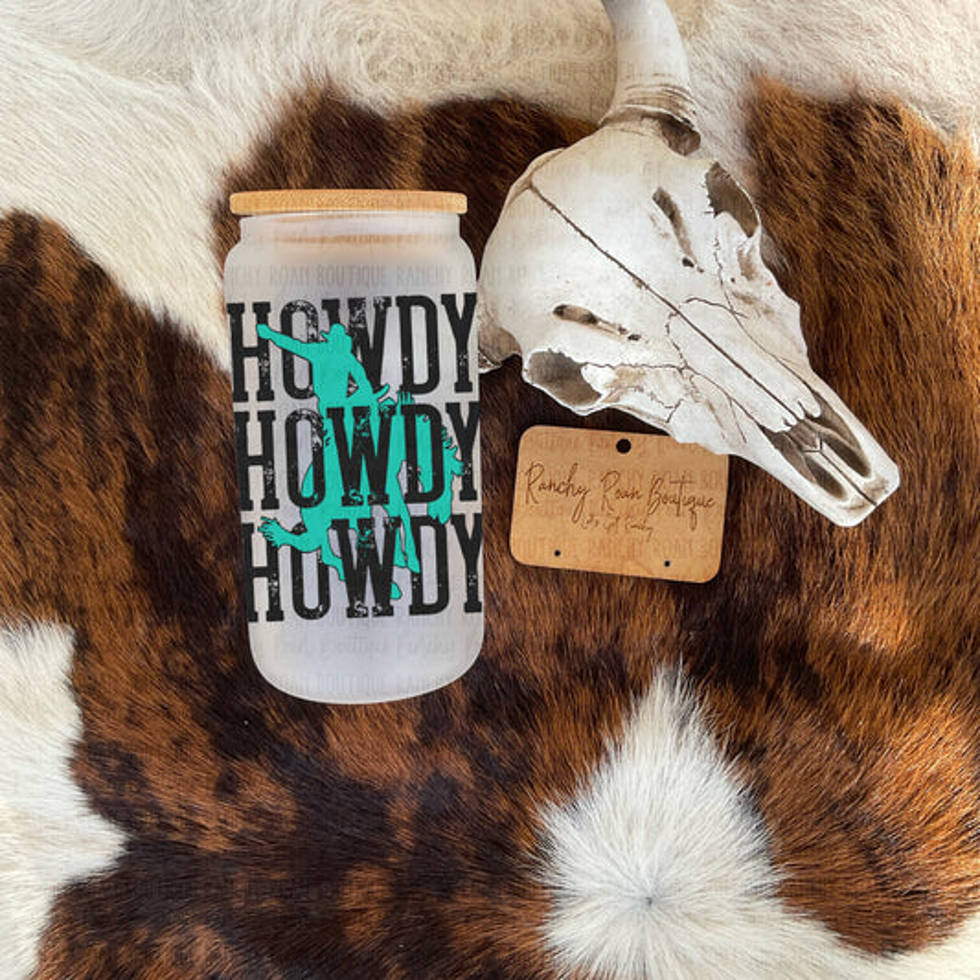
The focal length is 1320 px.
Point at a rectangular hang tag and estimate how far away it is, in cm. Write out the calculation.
Position in the image: (618, 504)
Edge pixels: (515, 490), (723, 519)
Span in pixels = sqrt((723 - 515)**2 + (519 - 490)**2) = 210 px
Actual span ~ 6.7 cm
Depth = focal length * actual span / span in pixels = 1320 * 6.7 / 210 = 42.1 cm
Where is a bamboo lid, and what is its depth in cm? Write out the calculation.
Position in the image: (346, 201)
Edge pixels: (230, 201), (466, 201)
Span in pixels = 466 - 230 = 236 px
Actual span ~ 6.4 cm
Depth = focal length * actual span / span in pixels = 1320 * 6.4 / 236 = 35.8 cm
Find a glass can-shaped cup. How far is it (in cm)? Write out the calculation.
Position in the image: (357, 438)
Edge pixels: (346, 192), (368, 699)
Span in pixels = sqrt((368 - 346)**2 + (699 - 192)**2) = 507 px
Actual span ~ 14.6 cm
Depth = focal length * actual span / span in pixels = 1320 * 14.6 / 507 = 38.0 cm
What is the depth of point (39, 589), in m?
0.420
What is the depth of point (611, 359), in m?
0.363
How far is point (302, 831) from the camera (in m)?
0.409
